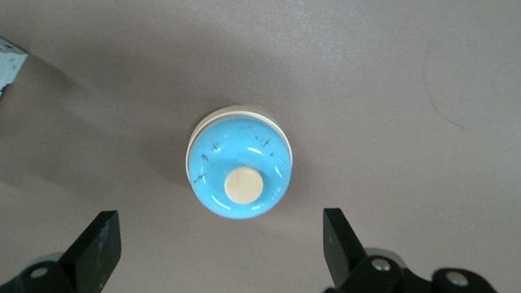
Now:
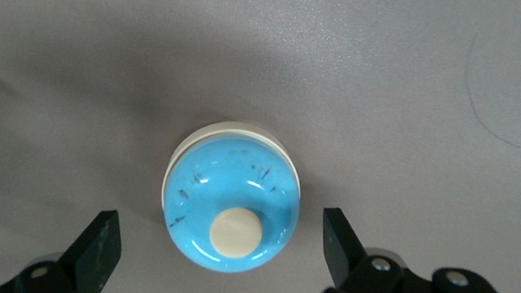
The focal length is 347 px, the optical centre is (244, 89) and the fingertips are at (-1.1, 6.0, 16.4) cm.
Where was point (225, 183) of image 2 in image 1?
[236, 150]
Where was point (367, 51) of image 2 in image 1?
[346, 52]
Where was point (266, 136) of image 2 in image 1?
[266, 116]
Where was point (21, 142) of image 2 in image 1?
[77, 120]
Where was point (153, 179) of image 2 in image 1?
[178, 149]
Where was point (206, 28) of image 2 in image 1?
[221, 33]
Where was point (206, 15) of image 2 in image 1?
[221, 23]
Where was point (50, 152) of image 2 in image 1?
[99, 128]
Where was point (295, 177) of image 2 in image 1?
[288, 146]
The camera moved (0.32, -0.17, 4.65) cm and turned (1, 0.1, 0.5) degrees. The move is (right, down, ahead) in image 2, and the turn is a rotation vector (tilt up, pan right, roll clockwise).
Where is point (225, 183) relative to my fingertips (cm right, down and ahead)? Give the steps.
Same point in image 1: (236, 150)
Lens distortion: small
Corrected for the turn = (236, 150) rotated by (-1, -0.1, -0.5) degrees = (236, 156)
Parallax in y = 156 - 183 = -27 px
Pixels from centre = 156 - 89 = 67 px
Depth = (focal length * move down - pixels from centre * move ahead) / parallax = (347 * (-0.17) - 67 * 4.65) / (-27) = (-58.99 - 311.55) / (-27) = -370.54 / (-27) = 13.7 cm
Right of the camera = (x - centre x) * depth / focal length = (225 - 244) * 13.7 / 347 = -0.8 cm
Down from the camera = (y - centre y) * depth / focal length = (183 - 89) * 13.7 / 347 = 3.7 cm
From the fingertips = (right, down, depth) - fingertips = (-0.8, 3.7, 13.7) - (-1.1, 6.0, 16.4) = (0.3, -2.3, -2.7) cm
If I closed now, would that point be between the fingertips? no
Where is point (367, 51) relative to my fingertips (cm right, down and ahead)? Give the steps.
Same point in image 1: (346, 52)
Lens distortion: small
Corrected for the turn = (346, 52) rotated by (-1, -0.1, -0.5) degrees = (345, 57)
Parallax in x = 345 - 367 = -22 px
Pixels from centre = 345 - 244 = 101 px
Depth = (focal length * move right - pixels from centre * move ahead) / parallax = (347 * 0.32 - 101 * 4.65) / (-22) = (111.04 - 469.65) / (-22) = -358.61 / (-22) = 16.3 cm
Right of the camera = (x - centre x) * depth / focal length = (367 - 244) * 16.3 / 347 = 5.8 cm
Down from the camera = (y - centre y) * depth / focal length = (51 - 89) * 16.3 / 347 = -1.8 cm
From the fingertips = (right, down, depth) - fingertips = (5.8, -1.8, 16.3) - (-1.1, 6.0, 16.4) = (6.9, -7.8, -0.1) cm
If I closed now, would that point be between the fingertips? no
